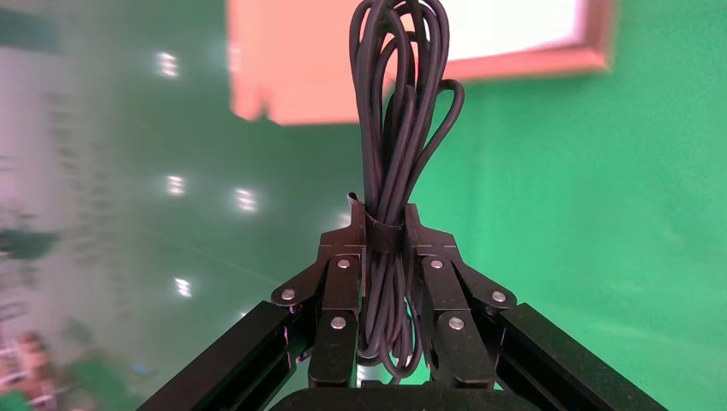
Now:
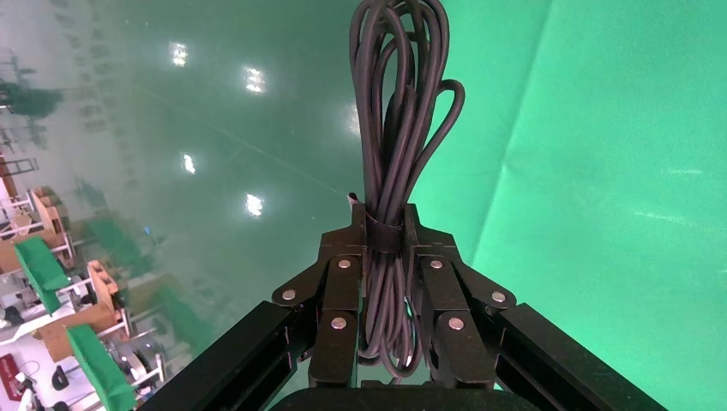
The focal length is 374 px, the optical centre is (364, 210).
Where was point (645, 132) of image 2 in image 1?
[583, 254]
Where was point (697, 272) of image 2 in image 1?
[672, 381]
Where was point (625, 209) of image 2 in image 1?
[588, 323]
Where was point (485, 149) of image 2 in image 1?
hidden
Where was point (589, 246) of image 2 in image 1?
hidden
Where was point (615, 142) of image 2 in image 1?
[561, 264]
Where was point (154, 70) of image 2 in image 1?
[147, 222]
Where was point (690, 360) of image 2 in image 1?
out of view
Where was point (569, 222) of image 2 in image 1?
hidden
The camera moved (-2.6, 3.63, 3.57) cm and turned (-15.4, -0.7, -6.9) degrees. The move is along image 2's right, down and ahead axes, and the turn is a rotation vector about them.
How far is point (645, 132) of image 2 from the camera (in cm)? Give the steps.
In image 1: (583, 254)
Lens distortion: small
With the camera's turn undone = (583, 254) rotated by (15.4, 0.7, 6.9) degrees = (587, 180)
Shift in x = 587 − 645 = -58 px
Pixels from centre = 587 − 364 = 223 px
Depth = (focal length × move right − pixels from centre × move ahead) ÷ shift = (374 × (-2.6) − 223 × 3.57) ÷ (-58) = (-972.4 − 796.11) ÷ (-58) = -1768.51 ÷ (-58) = 30.5 cm
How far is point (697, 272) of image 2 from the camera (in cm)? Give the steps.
In image 1: (672, 381)
Lens distortion: small
With the camera's turn undone = (672, 381) rotated by (15.4, 0.7, 6.9) degrees = (636, 304)
Shift in x = 636 − 697 = -61 px
Pixels from centre = 636 − 364 = 272 px
Depth = (focal length × move right − pixels from centre × move ahead) ÷ shift = (374 × (-2.6) − 272 × 3.57) ÷ (-61) = (-972.4 − 971.04) ÷ (-61) = -1943.44 ÷ (-61) = 31.9 cm
